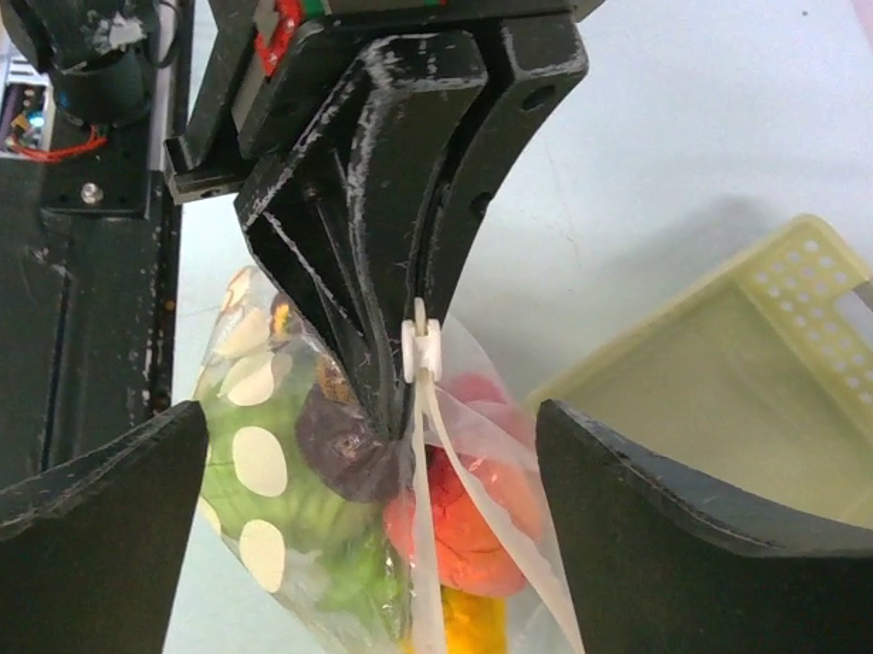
| the zipper at (422, 351) L/R of the gripper | Right. |
| the zipper at (422, 351) along-axis offset from the jaw tips | 19 mm. |
